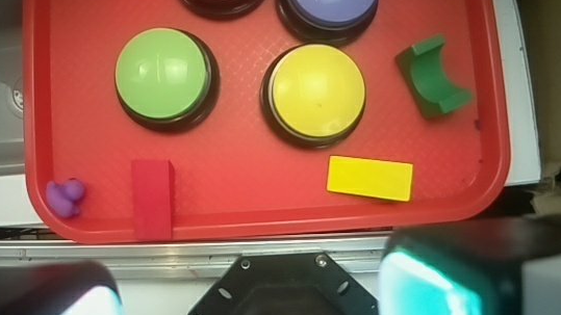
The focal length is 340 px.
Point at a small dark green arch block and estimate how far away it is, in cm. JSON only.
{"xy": [433, 77], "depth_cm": 28.6}
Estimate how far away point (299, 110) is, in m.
0.264
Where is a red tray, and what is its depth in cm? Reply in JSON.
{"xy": [252, 207], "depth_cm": 29.2}
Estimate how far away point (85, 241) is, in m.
0.281
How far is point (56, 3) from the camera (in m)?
0.297
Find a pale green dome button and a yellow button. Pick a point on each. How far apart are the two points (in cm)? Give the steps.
Pale green dome button: pixel (162, 77), depth ≈ 26.5 cm
Yellow button: pixel (315, 93), depth ≈ 26.4 cm
Difference across the image ≈ 11.9 cm
Depth difference = 26.5 - 26.4 = 0.1 cm
Total distance = √(difference across the image² + depth difference²) = √(11.9² + 0.1²) = 11.9 cm
